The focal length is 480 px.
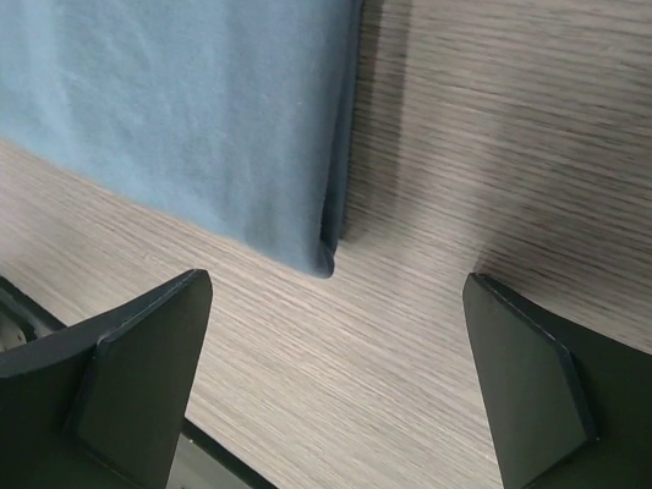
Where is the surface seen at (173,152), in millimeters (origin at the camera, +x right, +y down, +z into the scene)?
(-54, -33, 171)

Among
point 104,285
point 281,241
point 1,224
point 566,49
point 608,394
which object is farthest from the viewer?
point 1,224

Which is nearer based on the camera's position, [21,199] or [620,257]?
[620,257]

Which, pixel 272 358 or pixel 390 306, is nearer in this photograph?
pixel 390 306

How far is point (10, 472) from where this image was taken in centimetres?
6.8

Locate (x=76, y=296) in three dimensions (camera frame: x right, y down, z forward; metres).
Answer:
(-0.174, 0.036, 0.340)

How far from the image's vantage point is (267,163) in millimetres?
149

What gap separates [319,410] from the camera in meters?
0.226

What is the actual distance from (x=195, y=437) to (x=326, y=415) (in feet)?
0.448

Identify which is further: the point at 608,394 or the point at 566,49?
the point at 566,49

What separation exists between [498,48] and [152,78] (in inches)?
4.50

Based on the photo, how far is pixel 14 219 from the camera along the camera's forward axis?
0.351 meters

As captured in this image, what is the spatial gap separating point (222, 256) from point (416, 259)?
0.327ft

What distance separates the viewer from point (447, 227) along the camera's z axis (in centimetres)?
14.8

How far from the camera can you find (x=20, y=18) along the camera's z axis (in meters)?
0.199

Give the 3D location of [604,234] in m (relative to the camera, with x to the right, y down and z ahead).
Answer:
(0.073, -0.003, 0.122)

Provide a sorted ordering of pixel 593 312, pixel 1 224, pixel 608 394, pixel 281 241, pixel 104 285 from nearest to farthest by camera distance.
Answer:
pixel 608 394 → pixel 593 312 → pixel 281 241 → pixel 104 285 → pixel 1 224

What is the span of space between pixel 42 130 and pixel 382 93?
16.9 centimetres

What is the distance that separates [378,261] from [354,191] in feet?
0.086

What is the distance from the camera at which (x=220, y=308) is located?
0.787 ft

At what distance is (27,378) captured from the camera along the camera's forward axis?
2.65 inches

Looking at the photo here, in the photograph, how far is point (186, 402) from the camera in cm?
13.4

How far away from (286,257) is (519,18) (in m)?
0.098
